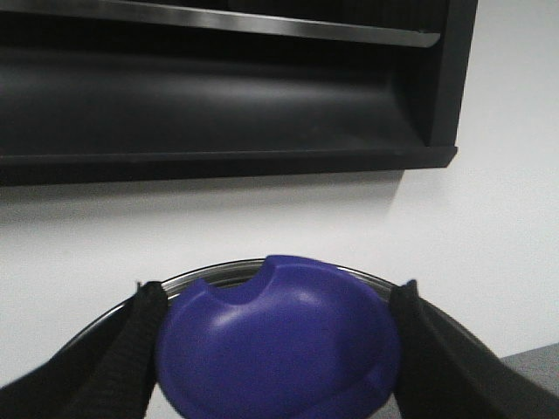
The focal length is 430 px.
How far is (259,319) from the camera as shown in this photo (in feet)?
0.33

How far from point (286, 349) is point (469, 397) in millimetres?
41

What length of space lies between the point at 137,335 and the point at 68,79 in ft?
1.03

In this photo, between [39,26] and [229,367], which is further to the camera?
[39,26]

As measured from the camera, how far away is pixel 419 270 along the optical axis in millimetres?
552

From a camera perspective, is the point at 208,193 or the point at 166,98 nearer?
the point at 166,98

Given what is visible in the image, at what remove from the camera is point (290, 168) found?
39.3cm

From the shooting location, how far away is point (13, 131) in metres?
0.32

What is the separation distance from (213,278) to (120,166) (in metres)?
0.17

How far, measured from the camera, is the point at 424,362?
0.08m

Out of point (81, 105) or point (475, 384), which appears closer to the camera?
point (475, 384)

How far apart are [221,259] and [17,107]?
0.754 ft

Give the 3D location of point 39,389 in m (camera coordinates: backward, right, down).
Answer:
(-0.061, -0.034, 0.028)

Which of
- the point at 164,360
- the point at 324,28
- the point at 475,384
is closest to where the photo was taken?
the point at 475,384

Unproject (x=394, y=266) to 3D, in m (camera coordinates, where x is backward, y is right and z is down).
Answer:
(-0.537, 0.142, 0.093)

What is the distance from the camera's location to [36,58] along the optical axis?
33.6 centimetres

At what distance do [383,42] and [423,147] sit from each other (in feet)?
0.38

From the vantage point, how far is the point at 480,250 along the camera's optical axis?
0.58 m

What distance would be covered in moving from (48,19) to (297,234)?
1.004ft

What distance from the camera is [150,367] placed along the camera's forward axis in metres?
0.09

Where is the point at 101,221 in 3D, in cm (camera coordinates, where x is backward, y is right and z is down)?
(-40.3, -16.6, 2.7)

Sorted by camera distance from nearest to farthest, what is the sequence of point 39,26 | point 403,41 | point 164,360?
point 164,360, point 39,26, point 403,41

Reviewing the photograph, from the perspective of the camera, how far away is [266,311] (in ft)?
0.33
